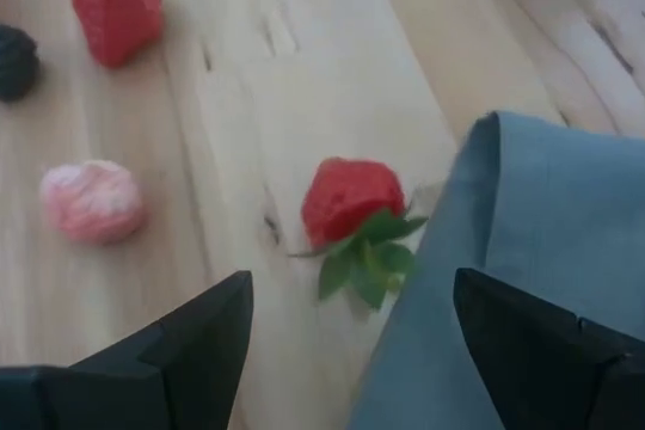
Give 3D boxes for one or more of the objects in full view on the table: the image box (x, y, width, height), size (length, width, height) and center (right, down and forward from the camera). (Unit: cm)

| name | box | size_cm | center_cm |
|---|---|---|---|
| red strawberry | [301, 158, 104, 90] | [2.8, 2.3, 2.9] | [0.7, -0.3, 12.4] |
| pink ball | [41, 160, 106, 84] | [2.7, 2.4, 2.4] | [-7.0, -0.2, 12.4] |

